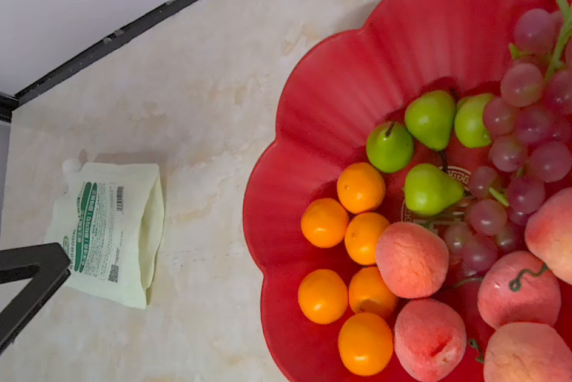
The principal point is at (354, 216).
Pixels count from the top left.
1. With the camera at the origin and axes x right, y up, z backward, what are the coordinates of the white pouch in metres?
(-0.245, -0.003, -0.430)
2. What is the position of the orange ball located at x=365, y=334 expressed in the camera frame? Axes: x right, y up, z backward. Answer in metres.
(0.012, -0.068, -0.234)
